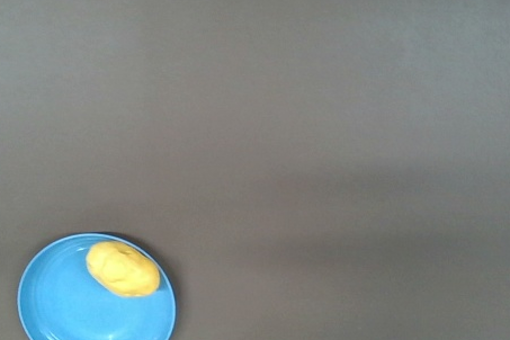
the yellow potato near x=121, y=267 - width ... 5.4 centimetres
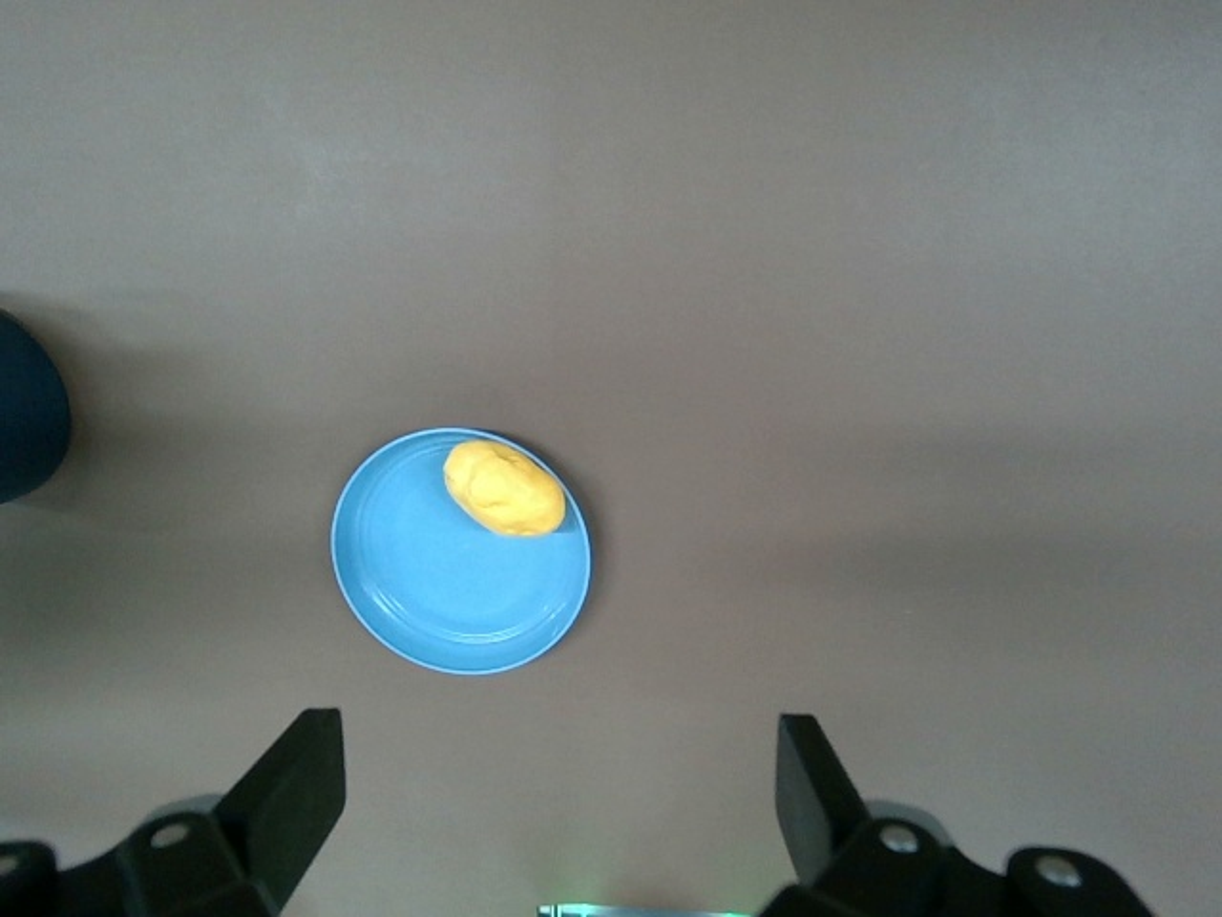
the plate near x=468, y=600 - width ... 19.7 centimetres
